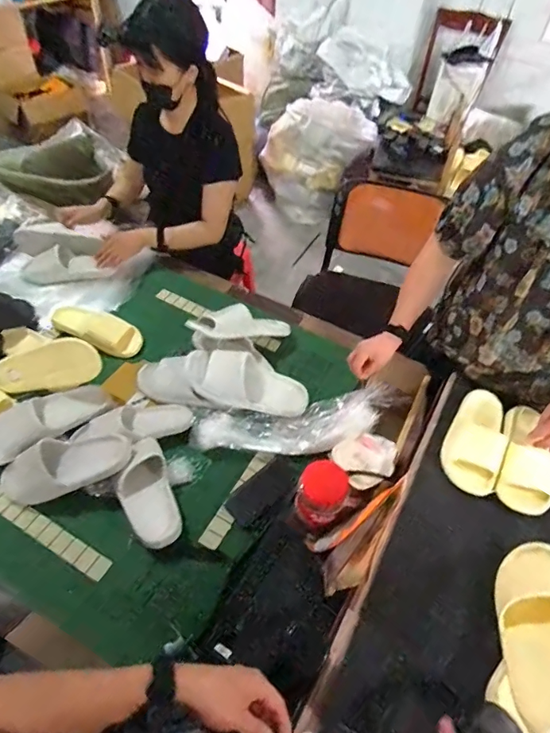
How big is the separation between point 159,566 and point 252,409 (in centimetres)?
36.9

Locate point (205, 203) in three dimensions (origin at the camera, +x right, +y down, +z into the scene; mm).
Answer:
(-203, -477, 1311)

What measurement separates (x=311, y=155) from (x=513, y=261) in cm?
189.0

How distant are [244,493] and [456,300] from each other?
63.7cm

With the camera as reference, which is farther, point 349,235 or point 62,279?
point 349,235

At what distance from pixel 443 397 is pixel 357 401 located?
0.19 m

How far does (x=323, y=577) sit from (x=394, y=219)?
5.840ft

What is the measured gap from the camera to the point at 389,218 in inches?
84.05

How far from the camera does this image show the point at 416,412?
110.3 cm

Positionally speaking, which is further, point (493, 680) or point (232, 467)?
point (232, 467)

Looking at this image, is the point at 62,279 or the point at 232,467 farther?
the point at 62,279

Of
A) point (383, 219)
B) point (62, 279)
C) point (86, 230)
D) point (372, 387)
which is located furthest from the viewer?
point (383, 219)

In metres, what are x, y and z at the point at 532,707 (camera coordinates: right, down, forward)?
(0.348, 0.461, 0.608)

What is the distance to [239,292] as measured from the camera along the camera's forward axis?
1.39 m

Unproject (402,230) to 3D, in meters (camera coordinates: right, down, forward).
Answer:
(0.611, -0.650, 2.152)

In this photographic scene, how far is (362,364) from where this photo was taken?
1039 millimetres

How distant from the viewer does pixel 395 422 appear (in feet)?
3.44

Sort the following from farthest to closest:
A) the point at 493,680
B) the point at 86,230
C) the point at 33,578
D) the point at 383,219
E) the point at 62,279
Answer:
1. the point at 383,219
2. the point at 86,230
3. the point at 62,279
4. the point at 33,578
5. the point at 493,680

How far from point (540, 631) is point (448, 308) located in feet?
2.16

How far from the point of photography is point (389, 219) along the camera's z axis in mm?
2138

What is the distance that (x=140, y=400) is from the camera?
1.02m

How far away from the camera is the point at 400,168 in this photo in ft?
8.06

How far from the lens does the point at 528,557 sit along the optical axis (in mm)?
744
